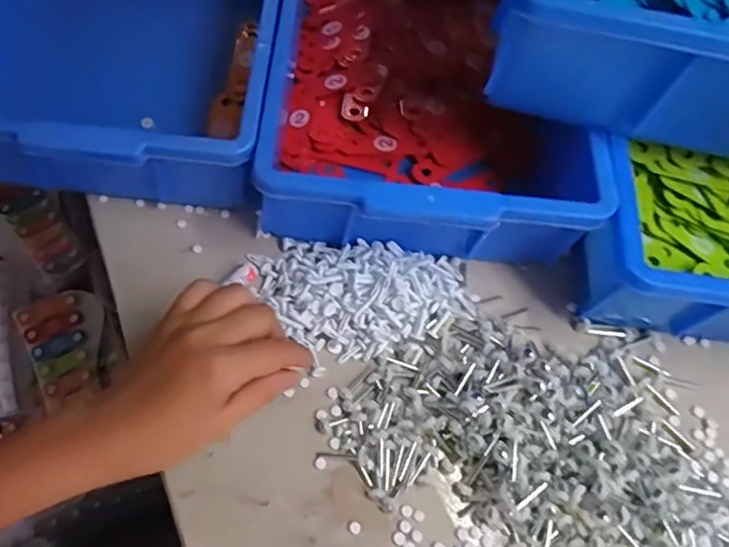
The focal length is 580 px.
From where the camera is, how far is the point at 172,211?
473mm

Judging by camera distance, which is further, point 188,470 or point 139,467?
point 188,470

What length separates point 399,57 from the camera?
1.813 ft

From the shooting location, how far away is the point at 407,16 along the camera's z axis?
580 mm

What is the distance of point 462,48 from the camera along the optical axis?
564mm

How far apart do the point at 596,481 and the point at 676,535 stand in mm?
62

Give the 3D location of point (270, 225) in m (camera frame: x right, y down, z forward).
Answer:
(-0.080, -0.039, 0.466)

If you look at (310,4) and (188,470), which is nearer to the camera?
(188,470)

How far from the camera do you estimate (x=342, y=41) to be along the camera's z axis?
55.7cm

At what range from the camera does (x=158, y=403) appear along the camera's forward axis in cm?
31.9

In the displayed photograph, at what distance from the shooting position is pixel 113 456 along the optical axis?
0.324 metres

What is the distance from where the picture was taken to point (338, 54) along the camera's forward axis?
549 mm

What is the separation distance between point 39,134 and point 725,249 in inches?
20.58

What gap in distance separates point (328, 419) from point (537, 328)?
0.580 feet

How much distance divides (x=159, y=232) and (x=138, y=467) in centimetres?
20.3

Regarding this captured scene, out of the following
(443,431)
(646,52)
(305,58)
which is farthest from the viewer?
(305,58)

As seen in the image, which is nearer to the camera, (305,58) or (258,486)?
(258,486)

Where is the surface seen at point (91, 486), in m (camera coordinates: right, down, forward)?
(-0.164, 0.128, 0.324)

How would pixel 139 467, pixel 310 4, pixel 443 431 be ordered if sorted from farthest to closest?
pixel 310 4 → pixel 443 431 → pixel 139 467

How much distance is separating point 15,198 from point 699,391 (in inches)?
34.85

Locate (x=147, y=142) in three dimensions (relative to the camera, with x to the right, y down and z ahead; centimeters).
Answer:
(-15.3, -9.1, 38.4)

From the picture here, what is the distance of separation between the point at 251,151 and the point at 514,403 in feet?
0.830

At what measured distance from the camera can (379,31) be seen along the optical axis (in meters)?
0.566
